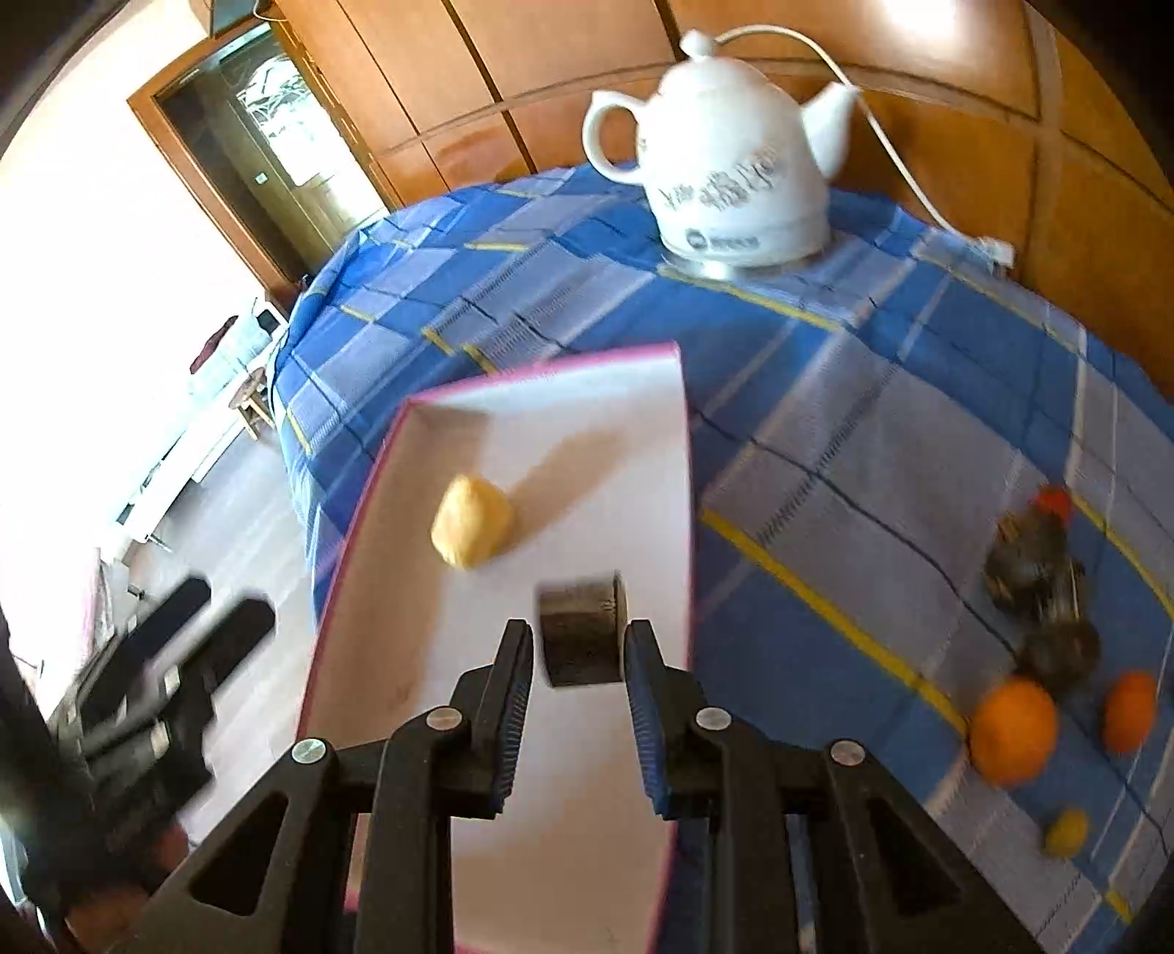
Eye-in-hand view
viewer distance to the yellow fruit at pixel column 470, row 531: 21cm.
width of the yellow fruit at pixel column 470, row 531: 4cm.
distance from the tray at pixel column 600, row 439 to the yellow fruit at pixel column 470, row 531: 9cm.
